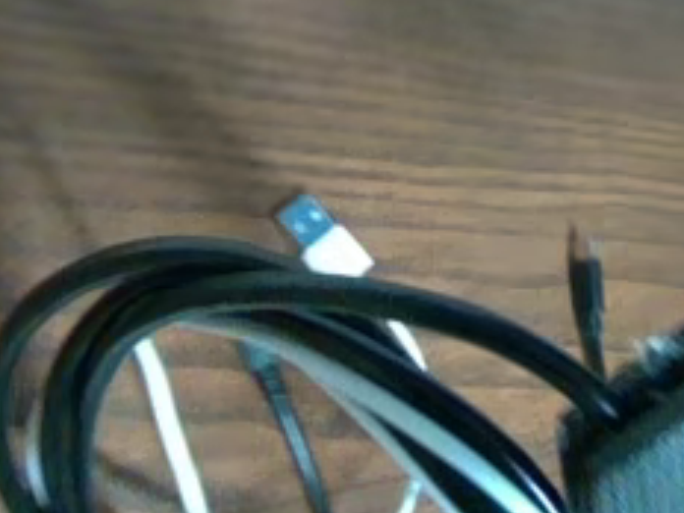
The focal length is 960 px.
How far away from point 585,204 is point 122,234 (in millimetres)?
158

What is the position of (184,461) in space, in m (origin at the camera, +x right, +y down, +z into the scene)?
(-0.037, 0.050, 0.245)

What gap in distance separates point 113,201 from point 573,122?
0.161 meters

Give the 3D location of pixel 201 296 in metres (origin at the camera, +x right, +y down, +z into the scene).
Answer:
(-0.020, 0.006, 0.150)

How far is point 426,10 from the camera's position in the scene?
12.03 inches

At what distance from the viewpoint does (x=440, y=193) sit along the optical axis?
0.973ft

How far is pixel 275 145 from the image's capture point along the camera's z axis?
272mm

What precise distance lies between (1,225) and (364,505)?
0.115m

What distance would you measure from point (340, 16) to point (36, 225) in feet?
0.350

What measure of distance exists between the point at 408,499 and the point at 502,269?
79 mm

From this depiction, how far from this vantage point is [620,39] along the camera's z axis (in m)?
0.349

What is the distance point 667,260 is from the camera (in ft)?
1.123

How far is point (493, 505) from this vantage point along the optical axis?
0.128 m

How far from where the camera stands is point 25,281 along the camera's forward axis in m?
0.236

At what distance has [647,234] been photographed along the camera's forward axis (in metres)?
0.339

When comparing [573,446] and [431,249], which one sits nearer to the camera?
[573,446]

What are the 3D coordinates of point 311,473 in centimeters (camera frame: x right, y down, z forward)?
(-0.7, 5.7, 26.0)

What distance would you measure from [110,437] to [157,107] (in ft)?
0.271

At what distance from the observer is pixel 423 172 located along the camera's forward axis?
0.965 feet
